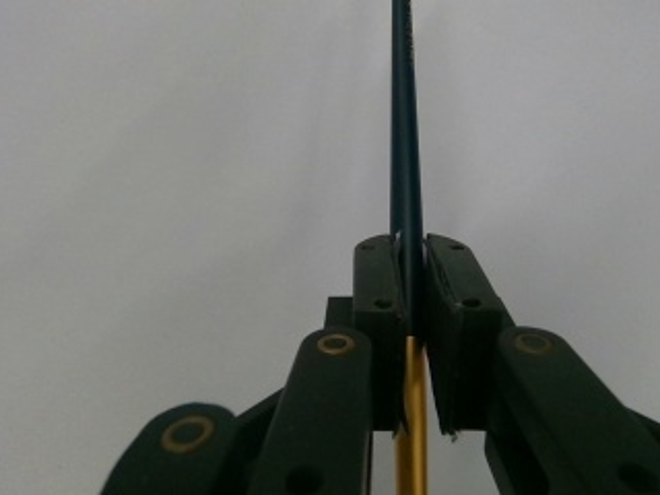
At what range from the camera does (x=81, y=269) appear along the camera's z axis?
0.16 m

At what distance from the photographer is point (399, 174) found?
99 mm

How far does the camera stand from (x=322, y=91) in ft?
0.54

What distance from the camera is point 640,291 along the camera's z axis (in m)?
0.14

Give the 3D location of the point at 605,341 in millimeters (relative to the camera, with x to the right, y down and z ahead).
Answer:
(90, 31, 140)

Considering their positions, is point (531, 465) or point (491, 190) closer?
point (531, 465)

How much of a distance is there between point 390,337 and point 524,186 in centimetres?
10.2

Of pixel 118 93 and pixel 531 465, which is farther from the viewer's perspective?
pixel 118 93

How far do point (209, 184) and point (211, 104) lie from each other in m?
0.03

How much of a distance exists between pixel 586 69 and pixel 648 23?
0.097 feet

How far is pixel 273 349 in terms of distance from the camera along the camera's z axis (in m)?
0.15

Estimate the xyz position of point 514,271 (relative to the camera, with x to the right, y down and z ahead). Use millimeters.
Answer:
(62, 8, 146)

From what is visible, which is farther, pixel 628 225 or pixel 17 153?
pixel 17 153

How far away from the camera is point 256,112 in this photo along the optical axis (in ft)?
0.54

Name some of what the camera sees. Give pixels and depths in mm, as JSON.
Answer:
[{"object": "pencil", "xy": [405, 124], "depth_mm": 104}]

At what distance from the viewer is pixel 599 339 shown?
0.14 meters

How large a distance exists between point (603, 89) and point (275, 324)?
0.14m

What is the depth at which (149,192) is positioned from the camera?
0.17m
